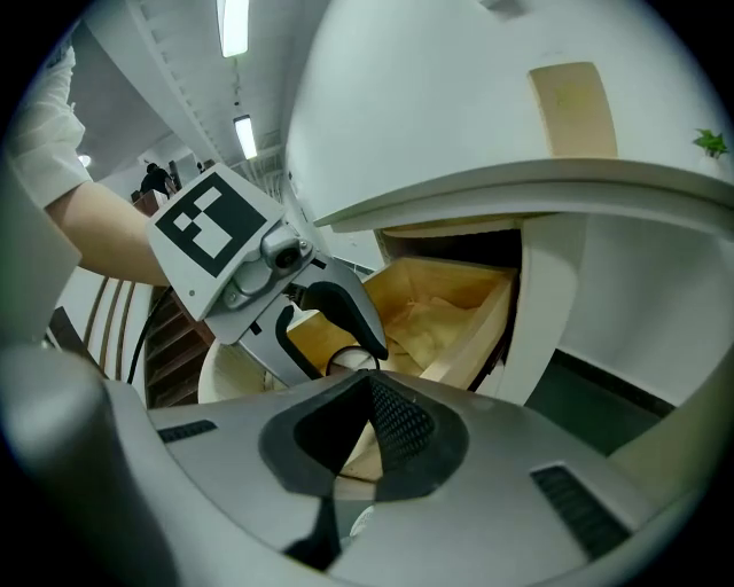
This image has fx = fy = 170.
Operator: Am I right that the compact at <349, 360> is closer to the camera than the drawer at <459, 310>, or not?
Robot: yes
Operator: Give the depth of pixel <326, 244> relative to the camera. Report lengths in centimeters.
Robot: 328.2
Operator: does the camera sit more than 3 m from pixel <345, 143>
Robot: no
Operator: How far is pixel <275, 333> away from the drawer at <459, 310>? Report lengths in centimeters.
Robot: 27.3
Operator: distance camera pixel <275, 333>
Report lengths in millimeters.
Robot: 117
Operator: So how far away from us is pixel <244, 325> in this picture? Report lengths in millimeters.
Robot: 104
